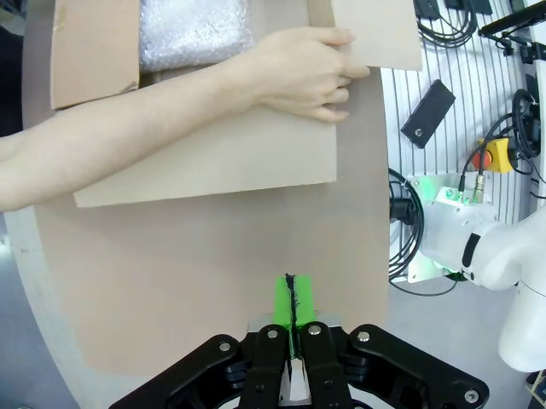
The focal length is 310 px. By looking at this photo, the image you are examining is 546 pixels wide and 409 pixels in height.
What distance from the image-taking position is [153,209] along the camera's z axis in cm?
43.9

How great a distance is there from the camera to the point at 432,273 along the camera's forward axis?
62.8 centimetres

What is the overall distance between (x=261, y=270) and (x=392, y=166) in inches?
13.46

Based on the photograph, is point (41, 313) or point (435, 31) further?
point (41, 313)

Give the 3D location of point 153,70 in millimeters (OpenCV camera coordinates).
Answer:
(-151, -177, 348)

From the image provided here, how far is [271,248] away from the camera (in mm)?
460

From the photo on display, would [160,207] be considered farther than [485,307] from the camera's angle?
No

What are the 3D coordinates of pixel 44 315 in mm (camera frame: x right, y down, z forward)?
(-1336, 634, 1393)

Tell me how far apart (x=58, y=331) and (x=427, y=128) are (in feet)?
6.57

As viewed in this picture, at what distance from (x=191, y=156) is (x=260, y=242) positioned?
18.9 cm

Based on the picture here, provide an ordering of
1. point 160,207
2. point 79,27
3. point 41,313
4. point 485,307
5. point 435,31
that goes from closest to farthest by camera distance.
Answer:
1. point 79,27
2. point 160,207
3. point 435,31
4. point 485,307
5. point 41,313

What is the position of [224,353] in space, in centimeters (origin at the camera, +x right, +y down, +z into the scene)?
(-1.6, 5.1, 10.0)

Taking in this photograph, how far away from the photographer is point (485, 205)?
52.9cm

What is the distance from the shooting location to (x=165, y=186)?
0.32 m

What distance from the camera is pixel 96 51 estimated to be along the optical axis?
0.963ft

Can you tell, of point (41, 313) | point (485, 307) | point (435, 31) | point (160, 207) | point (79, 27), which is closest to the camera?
point (79, 27)

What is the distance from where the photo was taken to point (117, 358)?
493 millimetres

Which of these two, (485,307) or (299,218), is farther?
(485,307)

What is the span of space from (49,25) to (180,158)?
39.4cm

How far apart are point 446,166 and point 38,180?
0.70m

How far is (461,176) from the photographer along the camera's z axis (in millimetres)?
552

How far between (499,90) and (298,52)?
628 millimetres

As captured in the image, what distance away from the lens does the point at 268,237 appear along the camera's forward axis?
456 mm
